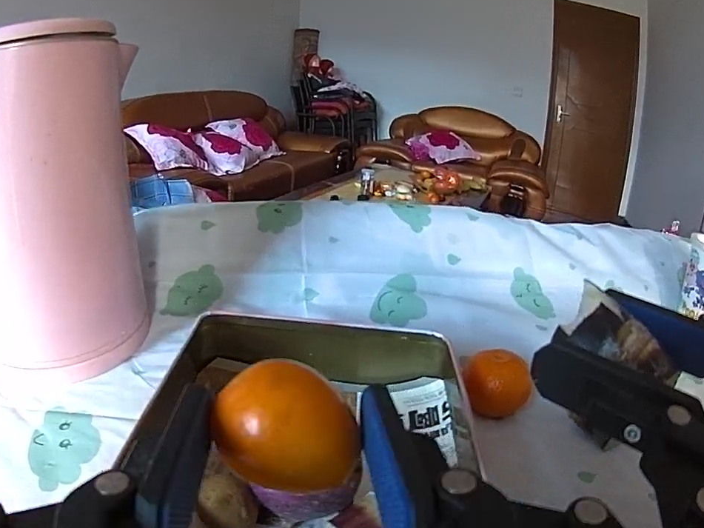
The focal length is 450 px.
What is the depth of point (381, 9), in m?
3.832
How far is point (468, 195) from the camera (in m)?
2.141
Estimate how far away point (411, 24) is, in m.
3.757
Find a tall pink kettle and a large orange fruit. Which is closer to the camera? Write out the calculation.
Tall pink kettle: at (24, 101), depth ≈ 20.7 cm
Large orange fruit: at (283, 429), depth ≈ 10.2 cm
Compare the depths: 10.2 < 20.7
Answer: large orange fruit
